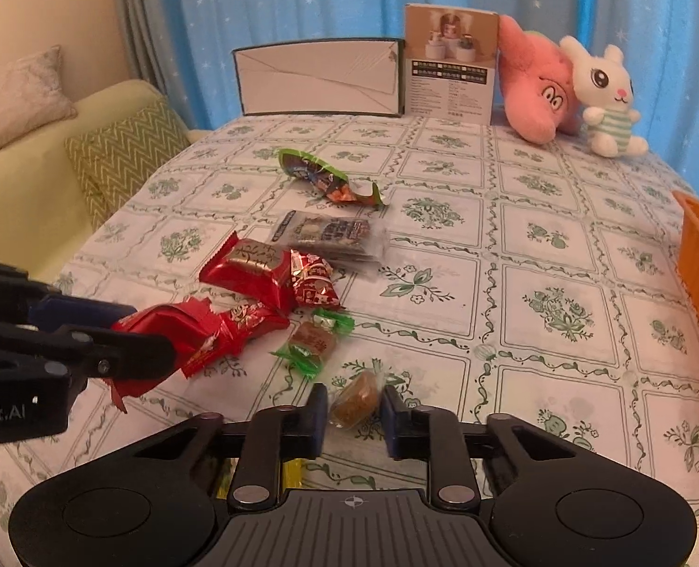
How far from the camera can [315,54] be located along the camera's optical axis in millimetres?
443

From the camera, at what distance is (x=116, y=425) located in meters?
0.158

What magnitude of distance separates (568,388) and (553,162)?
316 mm

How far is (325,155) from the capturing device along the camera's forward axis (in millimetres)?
373

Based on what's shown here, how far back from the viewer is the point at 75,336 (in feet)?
0.283

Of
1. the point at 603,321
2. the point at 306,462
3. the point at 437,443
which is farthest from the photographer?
the point at 603,321

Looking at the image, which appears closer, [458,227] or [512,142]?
[458,227]

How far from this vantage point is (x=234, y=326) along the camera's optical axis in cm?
18.8

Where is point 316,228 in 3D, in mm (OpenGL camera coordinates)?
(-23, 39, -242)

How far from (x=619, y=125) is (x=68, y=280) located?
0.697 meters

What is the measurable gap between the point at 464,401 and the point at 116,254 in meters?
0.312

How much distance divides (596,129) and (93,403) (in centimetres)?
62.3

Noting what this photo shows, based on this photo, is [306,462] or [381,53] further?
[381,53]

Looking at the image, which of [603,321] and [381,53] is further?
[381,53]

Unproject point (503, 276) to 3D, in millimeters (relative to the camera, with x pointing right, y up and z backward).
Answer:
(106, 6, -227)

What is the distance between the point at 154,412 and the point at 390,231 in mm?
209

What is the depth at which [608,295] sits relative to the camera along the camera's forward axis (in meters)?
0.207

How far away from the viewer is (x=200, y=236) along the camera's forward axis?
28.5 centimetres

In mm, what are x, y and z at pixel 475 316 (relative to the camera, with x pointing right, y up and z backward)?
(77, -19, -203)

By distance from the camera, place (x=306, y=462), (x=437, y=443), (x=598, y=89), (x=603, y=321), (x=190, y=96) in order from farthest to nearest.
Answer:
(x=190, y=96) > (x=598, y=89) > (x=603, y=321) > (x=306, y=462) > (x=437, y=443)

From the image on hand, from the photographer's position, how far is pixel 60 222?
0.854m

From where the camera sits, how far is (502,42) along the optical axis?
0.380 meters

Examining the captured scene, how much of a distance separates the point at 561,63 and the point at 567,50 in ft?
0.083
